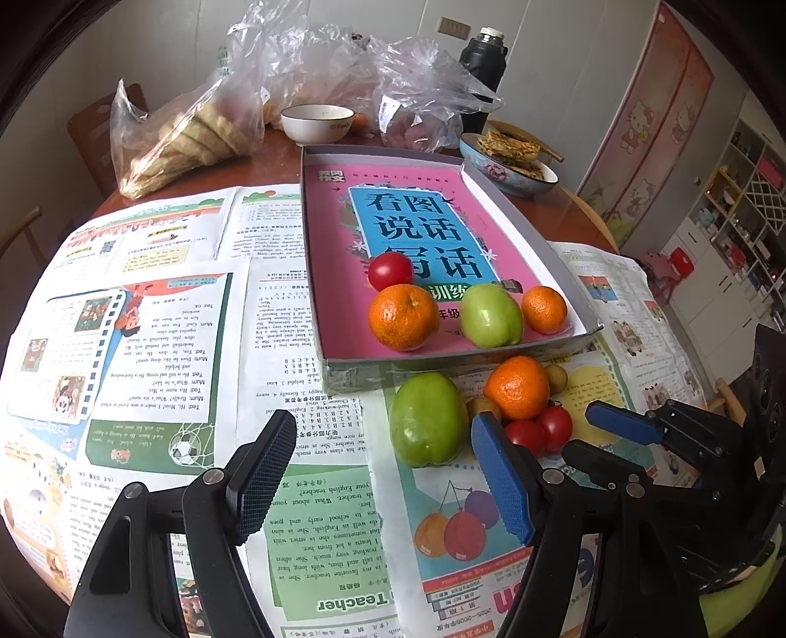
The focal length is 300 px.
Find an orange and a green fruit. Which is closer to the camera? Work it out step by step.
Orange: at (402, 313), depth: about 17.0 cm
Green fruit: at (430, 421), depth: about 14.3 cm
Compare the depths: 14.3 < 17.0
Closer: green fruit
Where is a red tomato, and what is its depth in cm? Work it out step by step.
Position in the image: (388, 269)
Edges: (367, 274), (412, 264)
Size in the image = sqrt((412 - 367)^2 + (274 - 264)^2) = 46 px
Physical size: about 3.2 cm
Distance from the camera = focal length * physical size / size in the image = 300 * 3.2 / 46 = 20.9 cm
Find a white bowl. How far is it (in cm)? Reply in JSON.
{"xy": [307, 122], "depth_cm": 33.7}
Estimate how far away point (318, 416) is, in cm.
16.8
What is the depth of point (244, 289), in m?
0.213
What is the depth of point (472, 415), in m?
0.164
